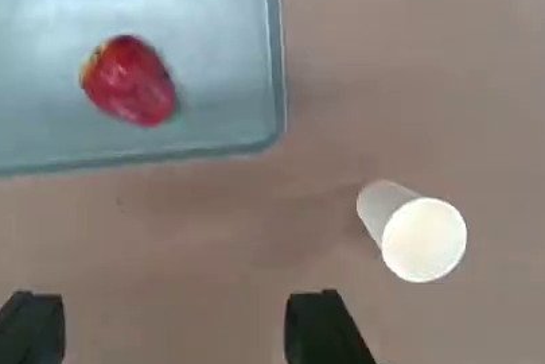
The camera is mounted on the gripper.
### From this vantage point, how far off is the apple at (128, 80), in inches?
18.0

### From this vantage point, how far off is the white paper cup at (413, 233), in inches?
18.2

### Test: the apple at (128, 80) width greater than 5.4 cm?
yep

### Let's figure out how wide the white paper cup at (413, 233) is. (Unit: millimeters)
74

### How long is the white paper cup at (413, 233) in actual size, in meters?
0.105

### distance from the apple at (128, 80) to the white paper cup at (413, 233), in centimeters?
28.8

